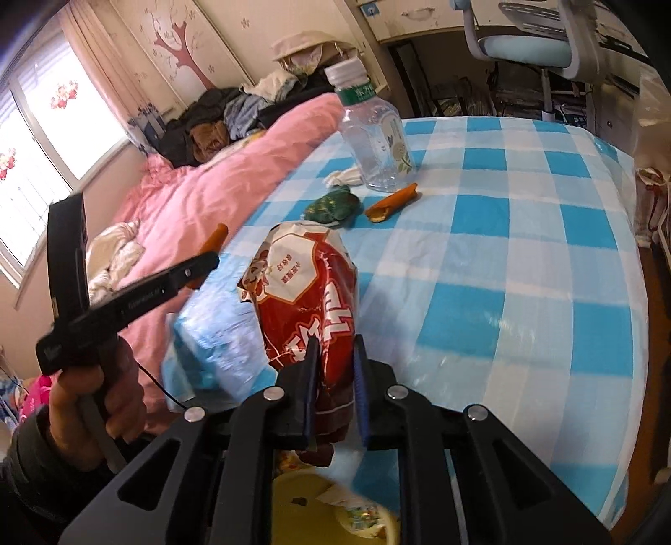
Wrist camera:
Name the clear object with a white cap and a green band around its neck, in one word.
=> Bottle
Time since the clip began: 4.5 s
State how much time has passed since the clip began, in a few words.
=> 4.5 seconds
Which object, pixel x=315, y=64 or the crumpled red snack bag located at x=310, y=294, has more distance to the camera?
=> Pixel x=315, y=64
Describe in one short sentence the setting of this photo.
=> It is a bedroom with a table covered by a blue and white checked cloth.
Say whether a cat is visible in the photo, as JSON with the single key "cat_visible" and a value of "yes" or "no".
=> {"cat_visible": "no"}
